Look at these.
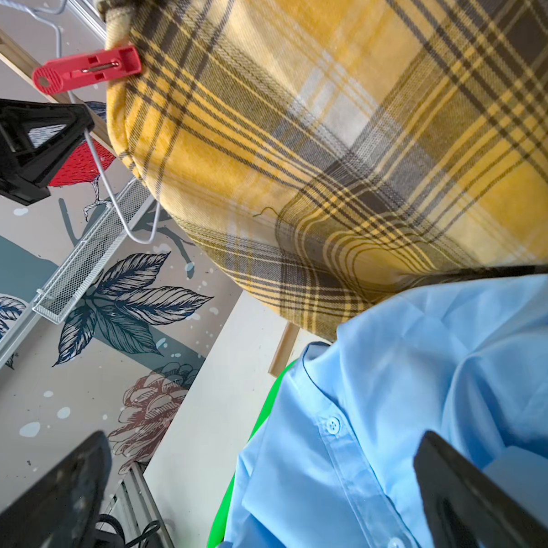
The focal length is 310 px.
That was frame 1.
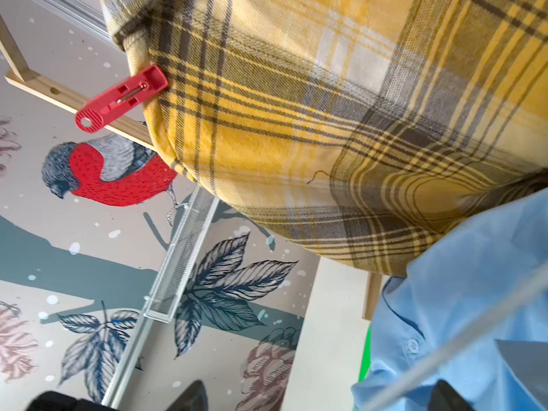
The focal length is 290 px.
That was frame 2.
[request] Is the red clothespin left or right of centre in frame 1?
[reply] left
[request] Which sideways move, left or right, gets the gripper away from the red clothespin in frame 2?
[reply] right
